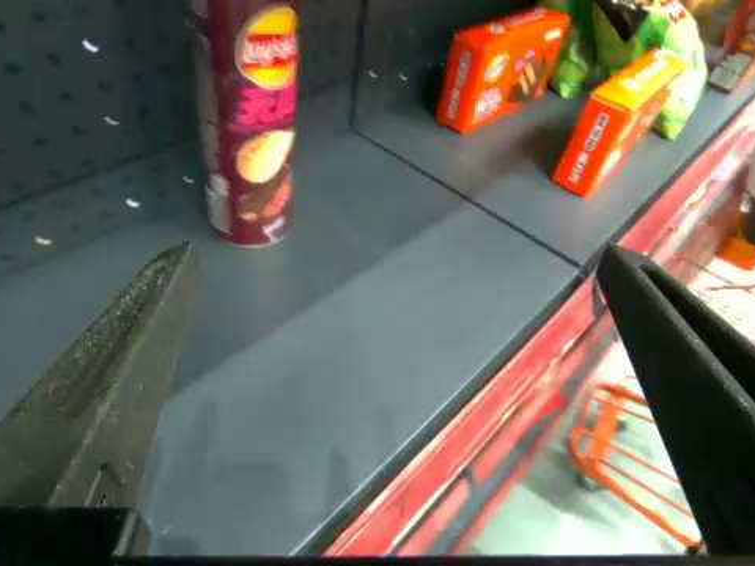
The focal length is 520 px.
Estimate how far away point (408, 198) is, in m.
0.477
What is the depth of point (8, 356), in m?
0.309
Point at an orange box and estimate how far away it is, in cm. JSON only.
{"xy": [504, 54], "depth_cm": 54.0}
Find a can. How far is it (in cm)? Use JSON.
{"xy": [244, 29], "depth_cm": 29.5}
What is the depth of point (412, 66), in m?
0.576
